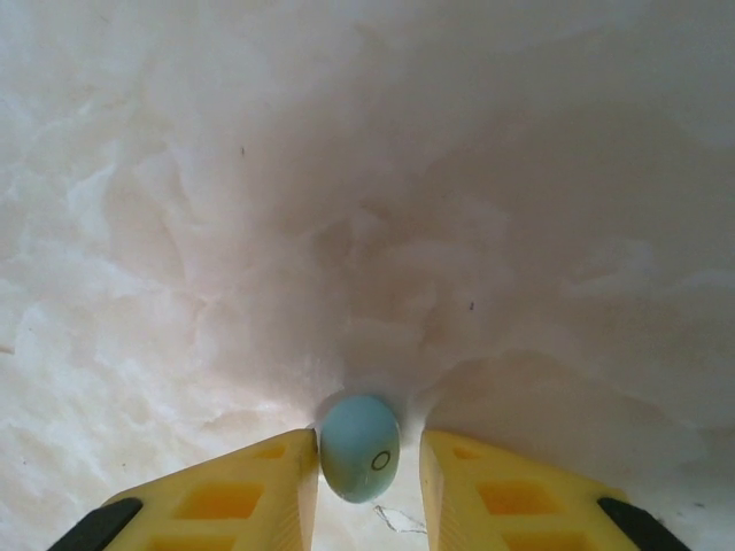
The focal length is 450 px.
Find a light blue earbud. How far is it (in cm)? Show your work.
Location: (358, 449)
Opposite edges: (354, 395), (365, 501)
Size in pixels = sqrt((365 - 354)**2 + (501 - 395)**2) = 107 px
Physical size ~ 2.0 cm
Depth = focal length * physical size / size in pixels = 450 * 2.0 / 107 = 8.4 cm
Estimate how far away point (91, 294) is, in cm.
11.8
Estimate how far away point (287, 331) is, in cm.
9.5
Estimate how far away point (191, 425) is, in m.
0.123
